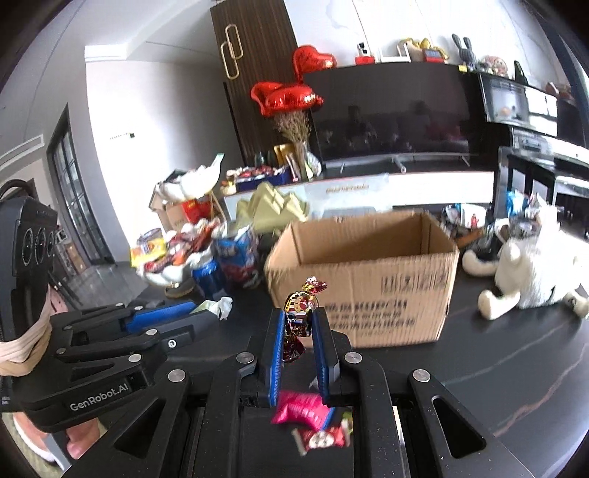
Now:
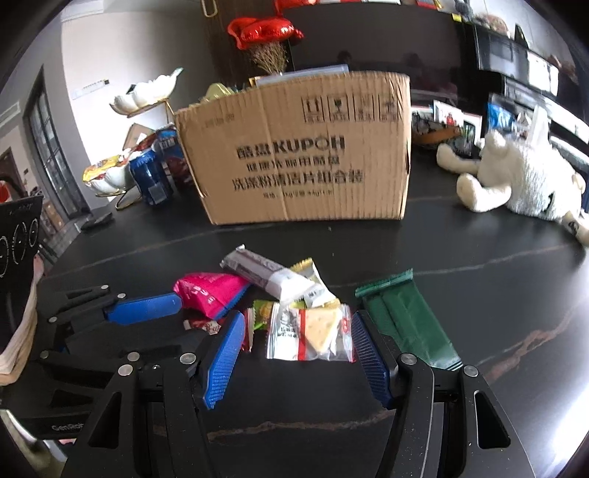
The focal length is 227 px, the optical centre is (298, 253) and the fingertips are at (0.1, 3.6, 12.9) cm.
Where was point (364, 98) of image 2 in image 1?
[425, 276]
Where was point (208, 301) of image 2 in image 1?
[315, 419]
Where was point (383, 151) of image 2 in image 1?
[432, 306]
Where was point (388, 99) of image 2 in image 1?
[441, 273]
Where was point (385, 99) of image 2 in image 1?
[440, 274]
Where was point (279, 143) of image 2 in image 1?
[360, 304]
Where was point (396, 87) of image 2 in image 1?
[449, 265]
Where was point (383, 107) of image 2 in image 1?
[437, 280]
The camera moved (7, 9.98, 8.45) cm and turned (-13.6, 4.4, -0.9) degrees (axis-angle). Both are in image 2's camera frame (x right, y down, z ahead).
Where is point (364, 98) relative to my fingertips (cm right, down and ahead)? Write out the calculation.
Same point in image 1: (425, 276)
Lens distortion: too large to triangulate
Depth by eye ~ 14.8 cm
Right of the camera ~ 5.4 cm
Down from the camera ~ -12.6 cm
Offset = (right, down, depth) - fingertips = (5.4, -12.6, 14.8) - (0.1, 3.6, 12.9) = (5.3, -16.2, 1.9) cm
Between the fingers? no
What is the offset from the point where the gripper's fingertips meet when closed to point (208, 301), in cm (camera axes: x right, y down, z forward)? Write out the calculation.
Same point in image 1: (315, 419)
Lens distortion: too large to triangulate
Depth by eye ~ 16.6 cm
Right of the camera ~ -7.1 cm
Down from the camera ~ 3.8 cm
Offset = (right, down, depth) - fingertips = (-7.1, 3.8, 16.6) - (0.1, 3.6, 12.9) = (-7.2, 0.2, 3.7) cm
Between the fingers? no
